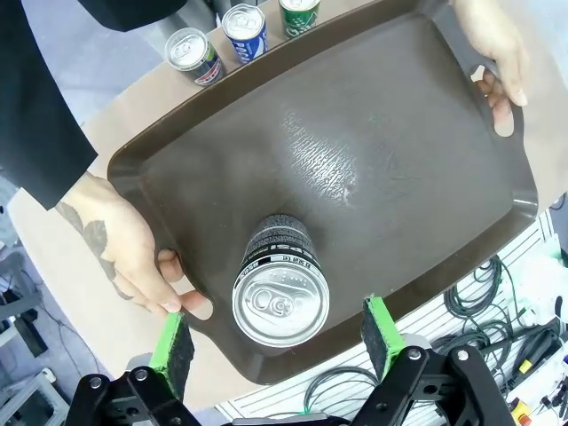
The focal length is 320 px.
* **farthest of the spot at (27,300) and the spot at (374,334):** The spot at (27,300).
* **which farther the spot at (276,40) or the spot at (358,349):** The spot at (358,349).
* **closer one (the spot at (123,257), the spot at (251,36)):** The spot at (123,257).
* **distance from the spot at (276,40) to the spot at (374,334):** 47 cm.
* **3D distance between the spot at (251,36) and the spot at (358,349):** 69 cm.
* **the spot at (86,325) z distance from camera:** 55 cm.
* **measured distance the spot at (86,325) to the spot at (123,257):** 45 cm.
